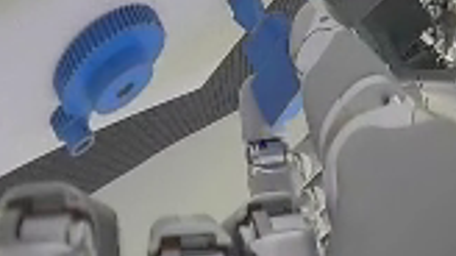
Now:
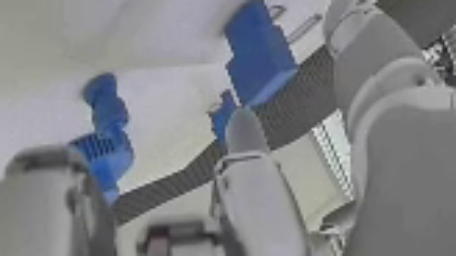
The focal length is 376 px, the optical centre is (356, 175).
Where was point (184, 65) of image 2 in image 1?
out of view
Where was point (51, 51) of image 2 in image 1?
out of view
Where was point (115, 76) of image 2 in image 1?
out of view
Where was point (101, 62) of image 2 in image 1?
out of view
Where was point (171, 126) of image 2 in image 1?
[195, 15]
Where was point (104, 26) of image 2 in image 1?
out of view
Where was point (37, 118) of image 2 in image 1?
out of view
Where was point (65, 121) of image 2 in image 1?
out of view
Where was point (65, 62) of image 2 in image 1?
out of view
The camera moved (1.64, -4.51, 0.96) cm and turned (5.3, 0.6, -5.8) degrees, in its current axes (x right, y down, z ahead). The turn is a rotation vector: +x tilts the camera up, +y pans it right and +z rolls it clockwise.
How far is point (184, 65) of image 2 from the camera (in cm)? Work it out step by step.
Match in image 1: out of view, so can't triangulate
Depth by eye ~ 14.6 cm
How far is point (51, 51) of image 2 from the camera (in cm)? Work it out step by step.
Match in image 1: out of view, so can't triangulate
Depth by eye ~ 8.2 cm
